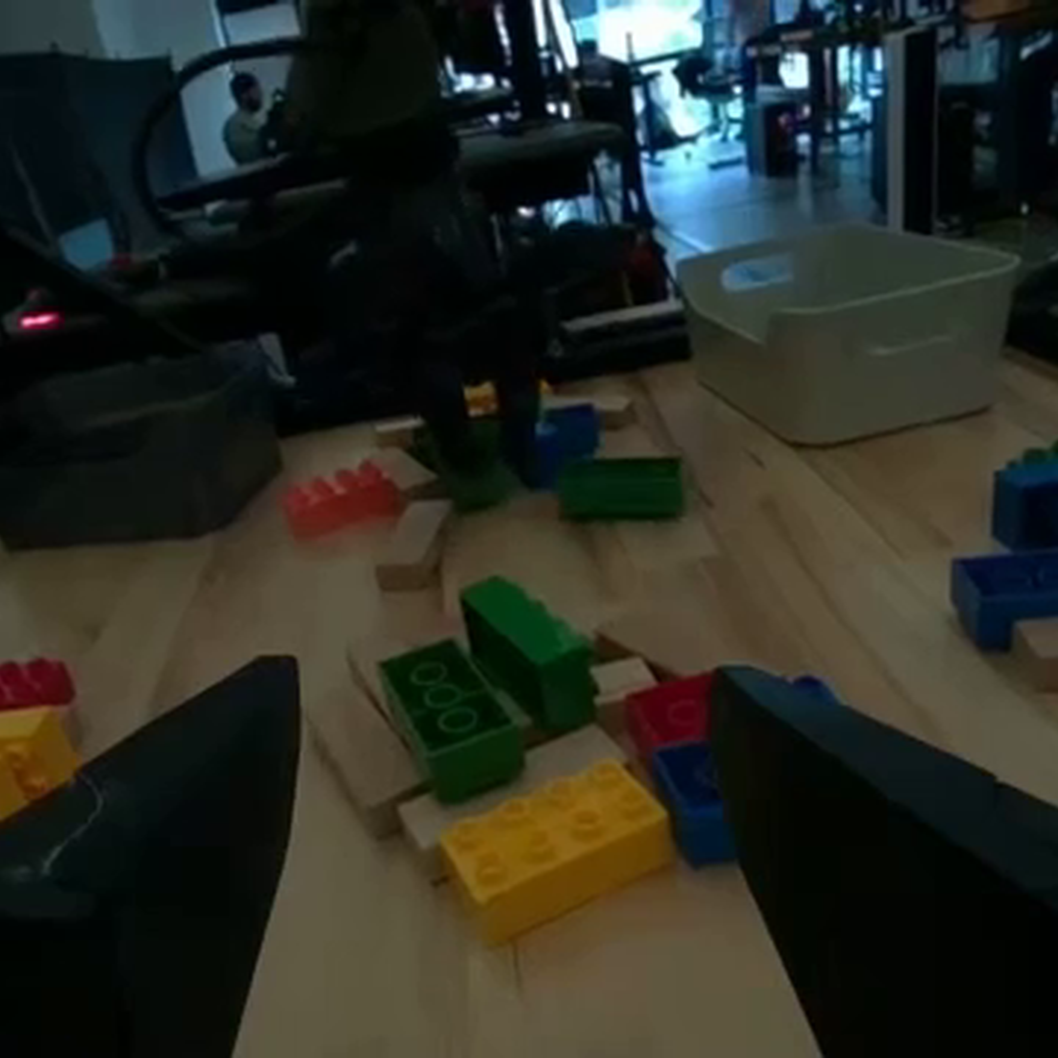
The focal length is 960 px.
Q1. For my lab report, what is the width of the green brick at (459, 733)?
(1) 11 cm
(2) 6 cm
(3) 3 cm
A1. (3)

